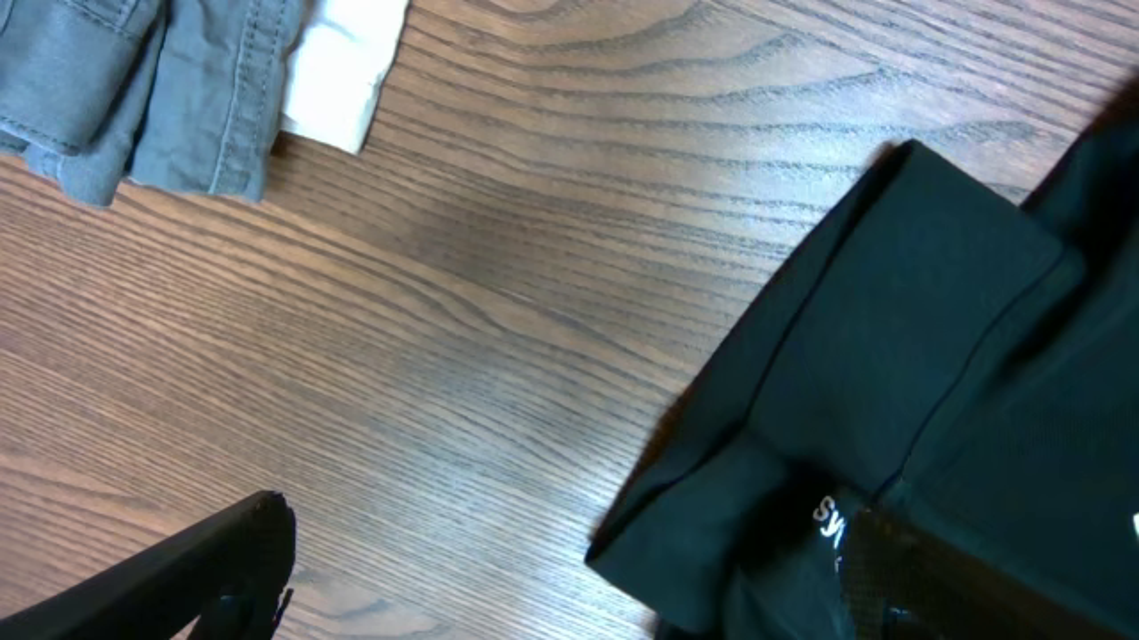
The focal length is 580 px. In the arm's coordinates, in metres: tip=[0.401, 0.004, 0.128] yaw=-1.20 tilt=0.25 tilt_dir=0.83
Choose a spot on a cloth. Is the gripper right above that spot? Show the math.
Cloth: pixel (915, 388)
Spot straight below the gripper: (609, 331)
Error right in the picture ≈ 0.112 m
Error up in the picture ≈ -0.016 m
Picture right, in the arm's axes = (cos(yaw), sin(yaw)) = (cos(-1.20), sin(-1.20)) = (0.362, -0.932)
Picture up, in the arm's axes = (-sin(yaw), cos(yaw)) = (0.932, 0.362)
Move = error right * picture right + error up * picture up = 0.112 * (0.362, -0.932) + (-0.016) * (0.932, 0.362) = (0.026, -0.110) m
Target = tip + move = (0.401, 0.004) + (0.026, -0.110) = (0.427, -0.106) m
Length of the move = sqrt(0.026^2 + (-0.110)^2) = 0.113 m
Lined up (within 0.02 m)? 0.113 >= 0.02, so no
